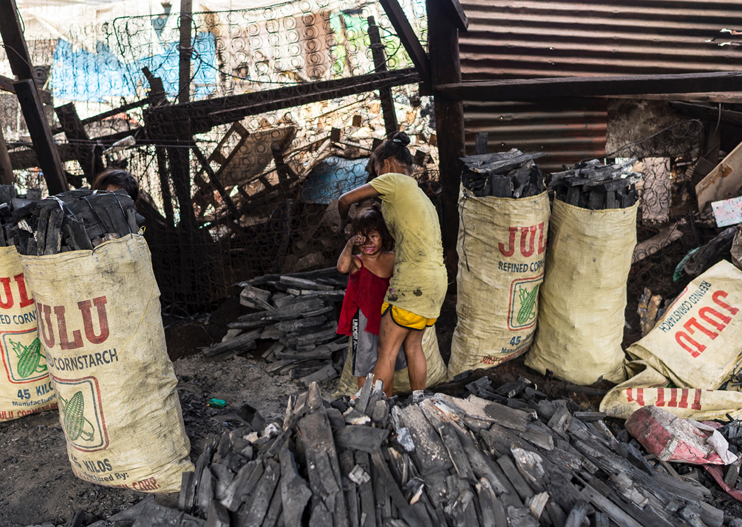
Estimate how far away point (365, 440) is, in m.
2.557
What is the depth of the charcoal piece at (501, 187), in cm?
368.8
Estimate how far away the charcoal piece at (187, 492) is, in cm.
259.0
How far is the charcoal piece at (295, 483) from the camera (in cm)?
231.1
